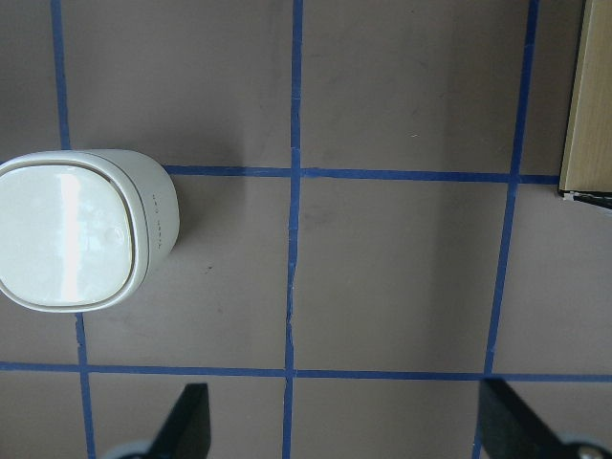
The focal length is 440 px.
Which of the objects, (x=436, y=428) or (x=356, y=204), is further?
(x=436, y=428)

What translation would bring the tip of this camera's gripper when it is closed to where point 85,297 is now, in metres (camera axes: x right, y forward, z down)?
(-0.195, 0.199, -0.002)

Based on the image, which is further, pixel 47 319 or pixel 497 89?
pixel 47 319

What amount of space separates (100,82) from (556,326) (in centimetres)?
57.0

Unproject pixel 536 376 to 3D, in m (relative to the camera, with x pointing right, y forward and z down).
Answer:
(0.271, 0.530, 0.180)

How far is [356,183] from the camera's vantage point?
47.7cm

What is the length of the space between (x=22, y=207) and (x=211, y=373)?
0.286 meters

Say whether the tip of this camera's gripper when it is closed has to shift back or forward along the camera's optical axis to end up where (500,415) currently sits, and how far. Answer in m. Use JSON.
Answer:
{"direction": "back", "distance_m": 0.031}

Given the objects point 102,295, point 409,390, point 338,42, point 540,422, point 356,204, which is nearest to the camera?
point 540,422

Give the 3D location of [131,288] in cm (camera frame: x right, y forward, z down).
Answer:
(-14.7, 36.1, 5.1)

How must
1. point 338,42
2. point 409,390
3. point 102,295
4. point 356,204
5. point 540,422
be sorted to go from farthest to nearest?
1. point 409,390
2. point 356,204
3. point 338,42
4. point 102,295
5. point 540,422

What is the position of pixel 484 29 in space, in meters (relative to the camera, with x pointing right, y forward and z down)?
(0.173, 0.443, -0.199)

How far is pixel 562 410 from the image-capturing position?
54.1 cm

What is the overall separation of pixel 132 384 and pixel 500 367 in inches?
17.34

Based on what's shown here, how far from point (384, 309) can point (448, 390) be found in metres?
0.132

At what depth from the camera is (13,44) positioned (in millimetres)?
441

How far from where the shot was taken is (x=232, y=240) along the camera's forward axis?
49.0 cm

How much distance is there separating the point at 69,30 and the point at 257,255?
298 mm

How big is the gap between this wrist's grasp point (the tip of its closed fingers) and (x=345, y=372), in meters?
0.385

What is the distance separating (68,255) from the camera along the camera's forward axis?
1.148 ft

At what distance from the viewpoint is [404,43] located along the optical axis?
1.462ft

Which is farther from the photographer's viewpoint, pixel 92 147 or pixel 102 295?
pixel 92 147

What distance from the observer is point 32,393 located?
0.530 meters

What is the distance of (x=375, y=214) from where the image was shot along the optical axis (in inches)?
19.08

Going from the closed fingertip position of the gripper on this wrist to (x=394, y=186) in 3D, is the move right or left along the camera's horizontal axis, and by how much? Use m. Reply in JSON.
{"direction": "right", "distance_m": 0.079}

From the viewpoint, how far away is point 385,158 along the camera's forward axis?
0.471 metres

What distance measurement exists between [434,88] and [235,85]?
20.5cm
